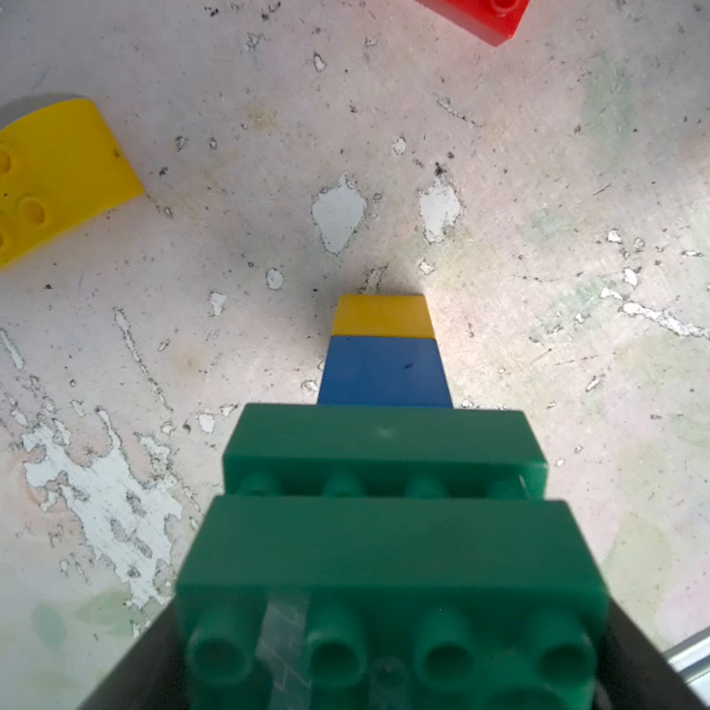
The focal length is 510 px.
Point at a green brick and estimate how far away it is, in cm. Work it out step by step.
Pixel: (362, 557)
Edge pixels: (175, 606), (607, 606)
Apparent size = 607 - 175 = 432 px
Actual size ≈ 5.4 cm
Distance from the camera = focal length · actual size / apparent size = 510 · 5.4 / 432 = 6.4 cm
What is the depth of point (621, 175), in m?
0.17
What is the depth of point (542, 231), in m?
0.18
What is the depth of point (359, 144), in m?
0.17
